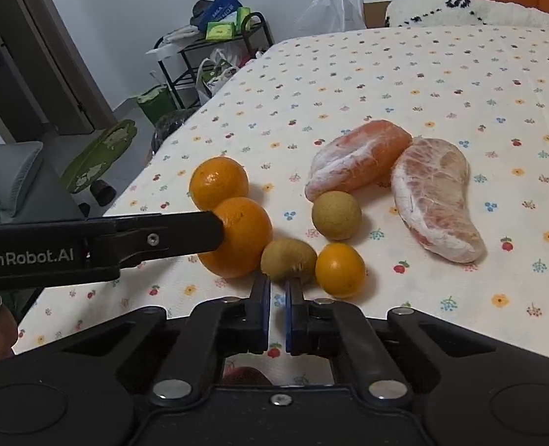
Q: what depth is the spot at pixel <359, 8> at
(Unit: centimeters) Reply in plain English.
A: Judging by eye, the spot at pixel <359, 8> is 141.2cm from the camera.
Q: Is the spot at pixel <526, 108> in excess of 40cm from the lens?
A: No
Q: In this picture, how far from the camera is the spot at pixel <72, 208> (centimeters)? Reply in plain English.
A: The spot at pixel <72, 208> lies at roughly 147.1cm from the camera.
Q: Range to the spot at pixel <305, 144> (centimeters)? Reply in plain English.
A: Looking through the camera, the spot at pixel <305, 144> is about 27.4cm away.
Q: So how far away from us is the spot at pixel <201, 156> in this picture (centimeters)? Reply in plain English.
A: From the viewpoint of this photo, the spot at pixel <201, 156> is 31.0cm away.
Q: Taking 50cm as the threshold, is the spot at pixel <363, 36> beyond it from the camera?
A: No
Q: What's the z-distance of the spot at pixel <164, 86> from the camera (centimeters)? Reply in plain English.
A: Relative to the camera, the spot at pixel <164, 86> sits at a depth of 202.8cm.
